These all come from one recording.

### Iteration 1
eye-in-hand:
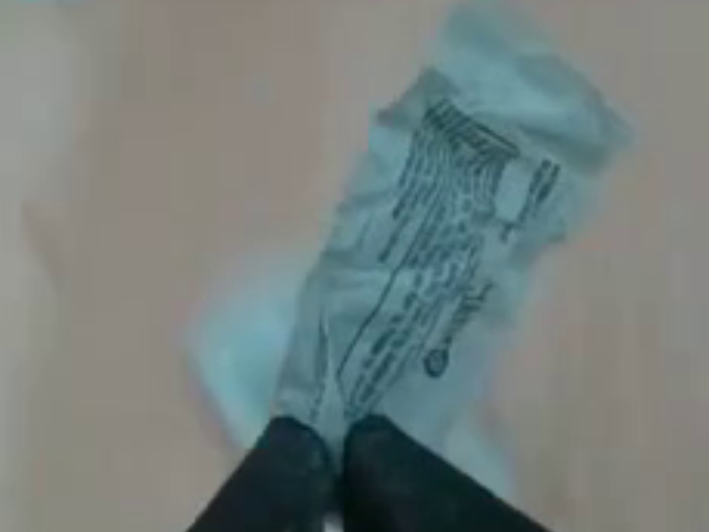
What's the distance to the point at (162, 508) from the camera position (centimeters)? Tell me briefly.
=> It's 16.9 cm away.
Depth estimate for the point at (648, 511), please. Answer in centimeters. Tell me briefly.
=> Roughly 16.8 cm.
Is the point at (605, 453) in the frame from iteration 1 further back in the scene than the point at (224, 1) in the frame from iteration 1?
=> No

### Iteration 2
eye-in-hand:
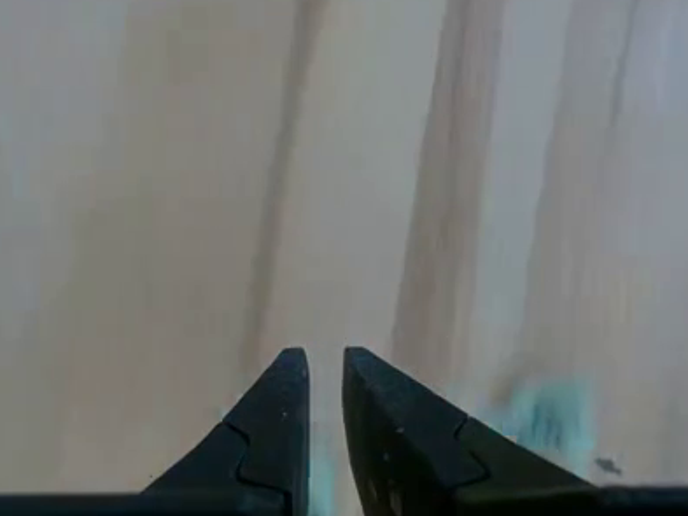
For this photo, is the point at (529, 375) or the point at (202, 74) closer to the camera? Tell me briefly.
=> The point at (202, 74) is the nearer one.
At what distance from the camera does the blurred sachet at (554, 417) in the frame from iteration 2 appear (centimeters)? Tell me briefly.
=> The depth is 20.3 cm.

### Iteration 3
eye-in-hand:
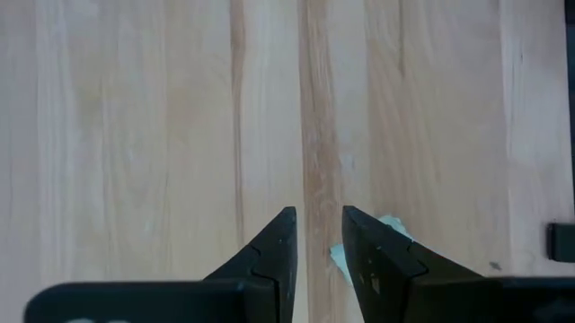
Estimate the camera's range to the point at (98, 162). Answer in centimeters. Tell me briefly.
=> It's 19.9 cm away.
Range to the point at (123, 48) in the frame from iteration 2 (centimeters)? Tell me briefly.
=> It's about 14.7 cm away.
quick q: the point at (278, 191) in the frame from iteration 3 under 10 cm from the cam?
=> No
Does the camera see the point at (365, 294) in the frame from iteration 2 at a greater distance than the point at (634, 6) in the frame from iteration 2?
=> No
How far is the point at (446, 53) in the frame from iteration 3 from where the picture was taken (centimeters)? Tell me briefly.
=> Close to 19.6 cm.
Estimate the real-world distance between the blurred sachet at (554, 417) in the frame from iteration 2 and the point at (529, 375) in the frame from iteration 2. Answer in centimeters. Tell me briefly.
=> ~1.8 cm
